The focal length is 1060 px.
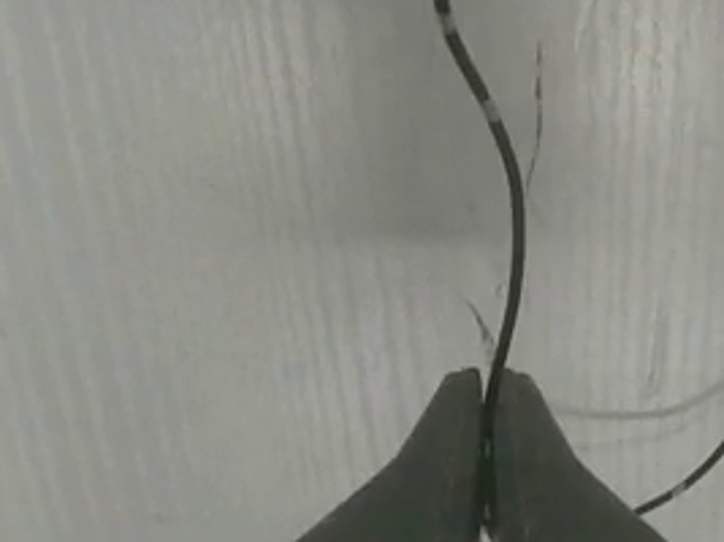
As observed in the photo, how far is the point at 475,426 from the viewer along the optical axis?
121 mm

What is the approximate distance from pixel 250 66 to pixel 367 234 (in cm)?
3.5

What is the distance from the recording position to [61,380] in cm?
20.2

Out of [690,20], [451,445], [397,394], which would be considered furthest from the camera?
[397,394]

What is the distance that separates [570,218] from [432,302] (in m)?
0.03

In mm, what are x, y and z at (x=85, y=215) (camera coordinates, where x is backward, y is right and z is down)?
(-191, -47, -10)

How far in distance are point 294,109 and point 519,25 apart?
4.0 cm

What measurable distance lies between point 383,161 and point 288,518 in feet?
0.24

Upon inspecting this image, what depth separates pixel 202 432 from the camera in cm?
20.4

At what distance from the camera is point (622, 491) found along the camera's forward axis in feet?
0.66

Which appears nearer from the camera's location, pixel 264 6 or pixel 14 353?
pixel 264 6

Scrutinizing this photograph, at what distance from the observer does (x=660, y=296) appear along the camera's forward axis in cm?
18.8

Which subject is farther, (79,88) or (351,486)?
(351,486)

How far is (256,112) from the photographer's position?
0.599 feet

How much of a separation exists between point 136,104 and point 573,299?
8.3cm

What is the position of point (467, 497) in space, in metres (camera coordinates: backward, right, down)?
(-0.097, 0.010, 0.021)

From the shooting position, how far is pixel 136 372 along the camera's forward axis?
200 millimetres

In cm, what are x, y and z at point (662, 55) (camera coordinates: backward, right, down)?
(-17.3, 5.1, -3.6)

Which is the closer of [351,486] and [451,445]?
[451,445]

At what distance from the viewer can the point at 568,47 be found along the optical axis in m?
0.17

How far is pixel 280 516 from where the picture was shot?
20.9 cm

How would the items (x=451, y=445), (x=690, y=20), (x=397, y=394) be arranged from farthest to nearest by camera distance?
(x=397, y=394), (x=690, y=20), (x=451, y=445)

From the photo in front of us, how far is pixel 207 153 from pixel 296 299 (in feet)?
0.10
